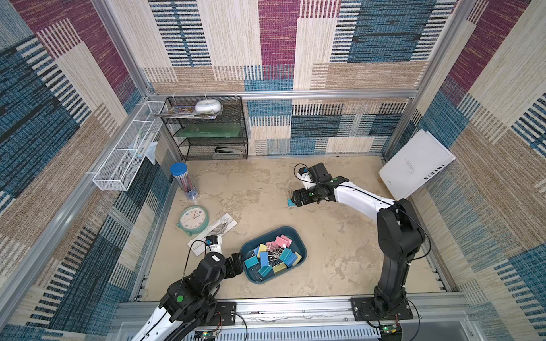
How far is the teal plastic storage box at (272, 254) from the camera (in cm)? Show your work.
Physical span ≈ 16.2 cm
Edges: (265, 233), (280, 274)
Apparent span = √((280 − 265)² + (274 − 233)²) = 44 px
Focal length ≈ 220 px
Distance = focal length × physical span ÷ apparent span = 220 × 16.2 ÷ 44 = 81.0 cm
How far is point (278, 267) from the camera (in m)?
0.84
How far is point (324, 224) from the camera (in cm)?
96.7
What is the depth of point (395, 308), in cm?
69.0
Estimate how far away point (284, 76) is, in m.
0.91
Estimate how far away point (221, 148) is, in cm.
113.0
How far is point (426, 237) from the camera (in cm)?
96.6
